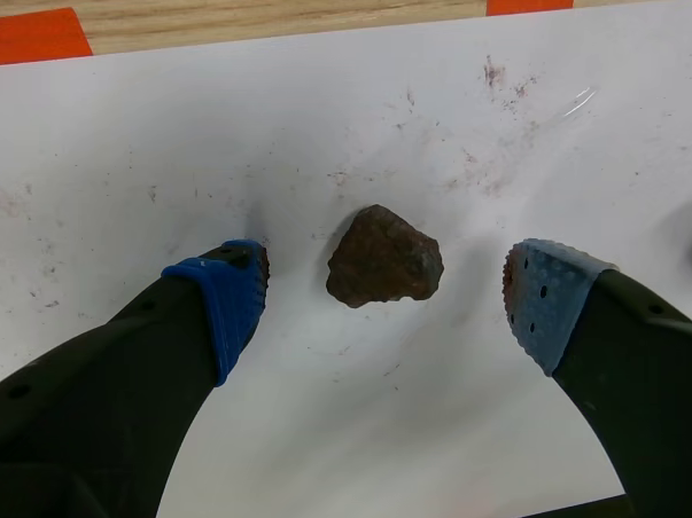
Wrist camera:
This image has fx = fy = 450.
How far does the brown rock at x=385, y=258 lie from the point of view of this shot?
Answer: ~0.107 meters
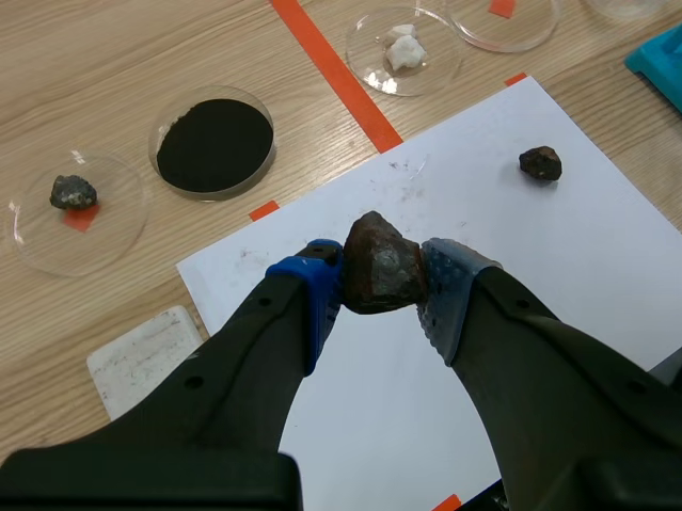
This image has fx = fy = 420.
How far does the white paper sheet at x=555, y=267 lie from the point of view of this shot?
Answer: ~0.270 meters
